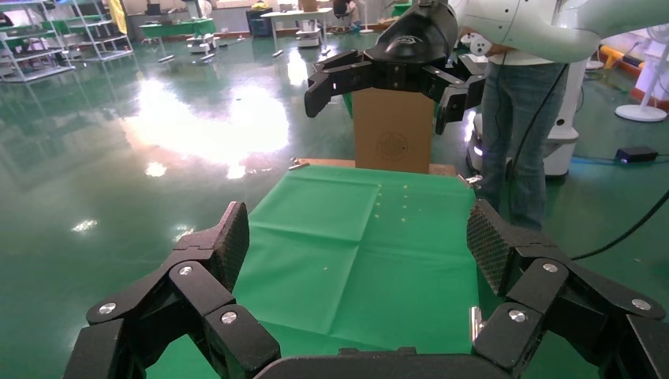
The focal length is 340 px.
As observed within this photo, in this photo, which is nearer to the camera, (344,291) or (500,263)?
(500,263)

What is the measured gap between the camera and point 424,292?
706mm

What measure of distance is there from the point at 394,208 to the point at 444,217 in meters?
0.13

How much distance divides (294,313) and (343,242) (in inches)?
8.90

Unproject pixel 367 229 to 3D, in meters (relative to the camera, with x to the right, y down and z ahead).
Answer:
(0.080, 0.090, 0.869)

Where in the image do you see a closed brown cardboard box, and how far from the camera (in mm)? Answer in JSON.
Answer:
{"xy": [391, 151], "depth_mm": 1830}

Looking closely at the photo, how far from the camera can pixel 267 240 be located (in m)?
0.83

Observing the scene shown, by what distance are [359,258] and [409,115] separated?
110.9cm

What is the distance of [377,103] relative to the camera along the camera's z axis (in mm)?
1692

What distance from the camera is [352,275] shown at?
2.426 feet

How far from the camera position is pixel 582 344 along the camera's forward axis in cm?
9.8

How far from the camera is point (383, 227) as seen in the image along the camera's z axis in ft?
2.88

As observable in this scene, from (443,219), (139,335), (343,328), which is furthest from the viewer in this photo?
(443,219)

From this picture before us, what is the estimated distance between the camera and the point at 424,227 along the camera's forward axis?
882 mm

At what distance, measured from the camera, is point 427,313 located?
0.67 metres

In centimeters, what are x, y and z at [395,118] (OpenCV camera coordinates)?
(30.2, -37.6, 172.3)

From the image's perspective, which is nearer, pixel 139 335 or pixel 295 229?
pixel 139 335

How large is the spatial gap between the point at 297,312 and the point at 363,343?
0.14 metres
